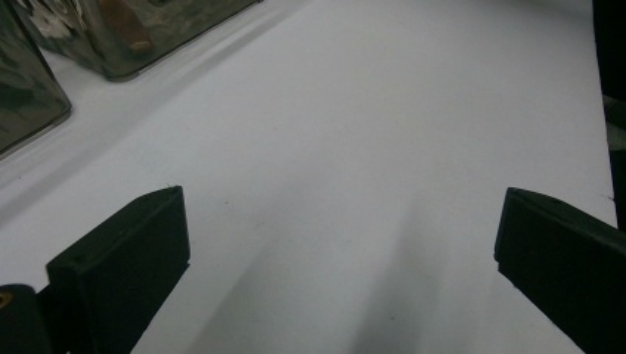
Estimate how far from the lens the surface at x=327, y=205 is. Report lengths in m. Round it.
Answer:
It's roughly 0.15 metres from the lens.
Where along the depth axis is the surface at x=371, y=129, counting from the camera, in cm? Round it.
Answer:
I'd say 18 centimetres.
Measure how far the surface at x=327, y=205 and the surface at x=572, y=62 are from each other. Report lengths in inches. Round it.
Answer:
About 10 inches.
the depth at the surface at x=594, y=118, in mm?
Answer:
That's 208 millimetres.
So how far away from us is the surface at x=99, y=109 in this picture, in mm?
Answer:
Roughly 167 millimetres from the viewpoint.
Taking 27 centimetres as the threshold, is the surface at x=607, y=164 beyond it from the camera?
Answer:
no
